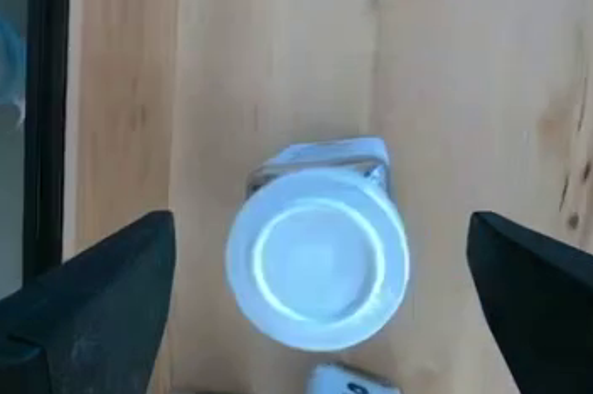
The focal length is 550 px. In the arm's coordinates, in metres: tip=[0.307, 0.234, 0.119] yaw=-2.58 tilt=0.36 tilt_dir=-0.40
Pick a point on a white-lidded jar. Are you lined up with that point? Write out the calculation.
White-lidded jar: at (317, 265)
Where the gripper would land: (335, 213)
Error right in the picture ≈ -0.004 m
Error up in the picture ≈ -0.013 m
Picture right, in the arm's axes = (cos(yaw), sin(yaw)) = (cos(-2.58), sin(-2.58)) = (-0.846, -0.533)
Picture up, in the arm's axes = (-sin(yaw), cos(yaw)) = (0.533, -0.846)
Move = error right × picture right + error up × picture up = -0.004 × (-0.846, -0.533) + (-0.013) × (0.533, -0.846) = (-0.004, 0.013) m
Goal = tip + move = (0.307, 0.234) + (-0.004, 0.013) = (0.303, 0.247) m
Distance to move = √((-0.004)² + 0.013²) = 0.014 m
Lined up (within 0.02 m)? 0.014 < 0.02, so yes
